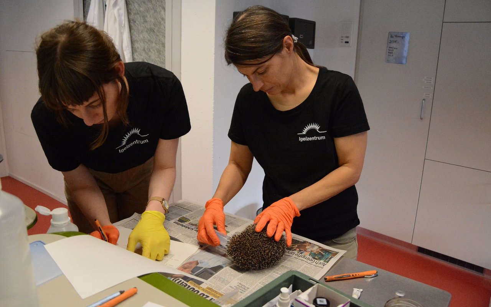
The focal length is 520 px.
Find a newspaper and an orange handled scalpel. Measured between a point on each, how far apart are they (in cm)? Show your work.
Newspaper: pixel (222, 266), depth ≈ 147.3 cm
Orange handled scalpel: pixel (350, 275), depth ≈ 141.3 cm
Offset in the image plane ≈ 35.3 cm
Depth offset = 147.3 - 141.3 = 6.0 cm
Distance = √(offset in the image plane² + depth offset²) = √(35.3² + 6.0²) = 35.8 cm
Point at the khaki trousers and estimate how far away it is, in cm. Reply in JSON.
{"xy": [117, 194], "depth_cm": 208.0}
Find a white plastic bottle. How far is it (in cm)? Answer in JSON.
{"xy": [58, 219], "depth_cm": 144.2}
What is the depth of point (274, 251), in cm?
145.8
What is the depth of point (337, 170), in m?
1.65
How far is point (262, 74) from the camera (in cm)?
159.4
